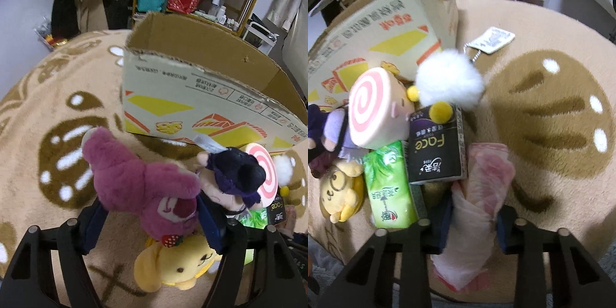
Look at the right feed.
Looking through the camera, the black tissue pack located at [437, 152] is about 10.5 cm away.
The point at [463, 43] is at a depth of 15.1 cm.
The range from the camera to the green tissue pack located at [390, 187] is 11.0 cm.
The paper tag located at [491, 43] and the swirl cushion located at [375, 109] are 15.0 cm apart.
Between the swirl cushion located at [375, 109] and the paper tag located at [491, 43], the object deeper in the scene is the paper tag.
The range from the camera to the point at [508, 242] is 6.1 cm.
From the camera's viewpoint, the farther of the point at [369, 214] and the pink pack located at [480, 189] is the point at [369, 214].
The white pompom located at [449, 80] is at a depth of 10.0 cm.
